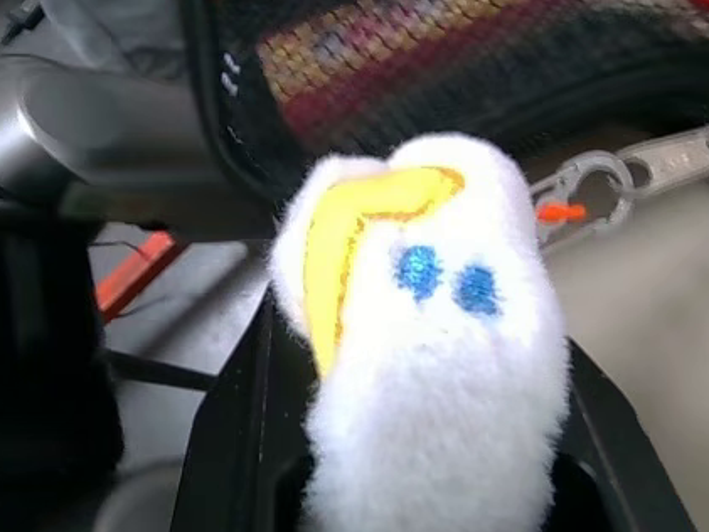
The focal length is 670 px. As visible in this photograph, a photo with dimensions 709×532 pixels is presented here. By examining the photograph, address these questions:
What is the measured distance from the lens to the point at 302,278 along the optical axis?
7.3cm

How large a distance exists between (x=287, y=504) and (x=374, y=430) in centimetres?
1.1

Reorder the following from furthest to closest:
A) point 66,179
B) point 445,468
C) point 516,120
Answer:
point 66,179, point 516,120, point 445,468

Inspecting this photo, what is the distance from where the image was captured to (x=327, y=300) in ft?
0.226

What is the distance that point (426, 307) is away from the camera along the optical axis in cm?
6.4

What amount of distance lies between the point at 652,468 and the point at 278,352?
0.039 metres

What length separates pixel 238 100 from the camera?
0.469ft

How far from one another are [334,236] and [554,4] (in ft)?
0.341

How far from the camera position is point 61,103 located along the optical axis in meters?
0.315

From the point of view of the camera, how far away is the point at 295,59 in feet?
0.475

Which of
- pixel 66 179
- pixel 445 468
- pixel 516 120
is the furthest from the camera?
pixel 66 179

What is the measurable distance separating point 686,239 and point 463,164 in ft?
0.292

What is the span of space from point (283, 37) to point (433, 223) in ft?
0.305

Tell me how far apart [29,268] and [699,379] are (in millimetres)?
239

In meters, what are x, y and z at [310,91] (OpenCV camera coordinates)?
(-0.010, -0.038, 0.143)

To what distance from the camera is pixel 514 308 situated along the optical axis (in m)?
0.066

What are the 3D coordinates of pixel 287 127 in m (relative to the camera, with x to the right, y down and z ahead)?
(-0.015, -0.030, 0.142)

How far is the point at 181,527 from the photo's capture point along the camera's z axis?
59mm

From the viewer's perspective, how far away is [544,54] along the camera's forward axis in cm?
14.3

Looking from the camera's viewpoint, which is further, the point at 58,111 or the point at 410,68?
the point at 58,111

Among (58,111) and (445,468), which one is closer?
(445,468)

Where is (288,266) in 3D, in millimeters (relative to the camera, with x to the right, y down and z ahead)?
(-8, 0, 76)

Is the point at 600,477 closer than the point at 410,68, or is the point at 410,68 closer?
the point at 600,477
